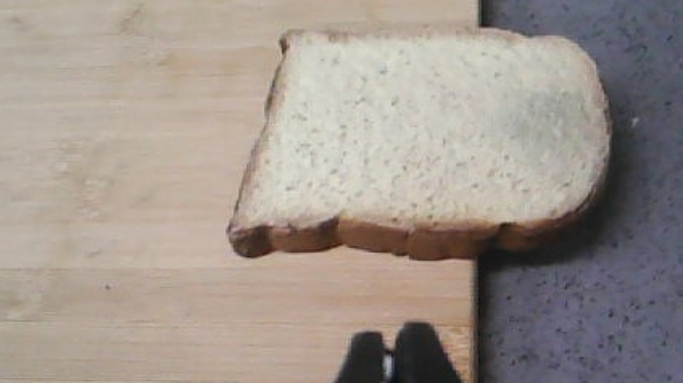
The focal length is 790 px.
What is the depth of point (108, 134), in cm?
35.3
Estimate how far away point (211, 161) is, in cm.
33.5
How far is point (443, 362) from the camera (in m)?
0.100
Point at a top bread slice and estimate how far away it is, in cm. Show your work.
Pixel: (426, 142)
Edge pixels: (256, 144), (609, 144)
Span in the image = 609 - 256 = 353 px
Real span ≈ 13.5 cm
Depth = focal length × real span / span in the image = 790 × 13.5 / 353 = 30.2 cm
